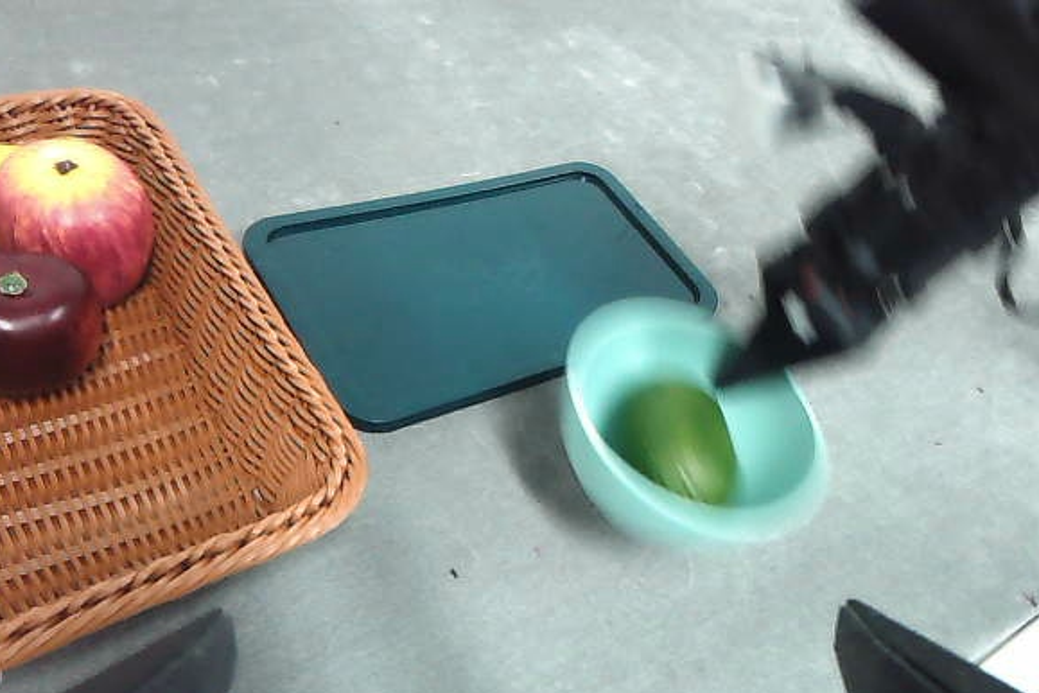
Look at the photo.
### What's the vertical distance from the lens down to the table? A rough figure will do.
341 mm

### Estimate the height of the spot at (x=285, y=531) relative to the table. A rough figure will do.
62 mm

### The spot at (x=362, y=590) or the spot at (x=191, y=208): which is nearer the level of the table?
The spot at (x=362, y=590)

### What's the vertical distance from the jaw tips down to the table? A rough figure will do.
228 mm

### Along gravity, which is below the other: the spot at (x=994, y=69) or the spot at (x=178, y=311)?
The spot at (x=178, y=311)

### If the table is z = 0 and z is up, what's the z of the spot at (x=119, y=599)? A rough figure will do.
61 mm

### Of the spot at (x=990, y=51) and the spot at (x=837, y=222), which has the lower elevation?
The spot at (x=837, y=222)

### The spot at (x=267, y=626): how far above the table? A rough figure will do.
0 mm

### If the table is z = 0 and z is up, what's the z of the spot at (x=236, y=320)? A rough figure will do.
51 mm

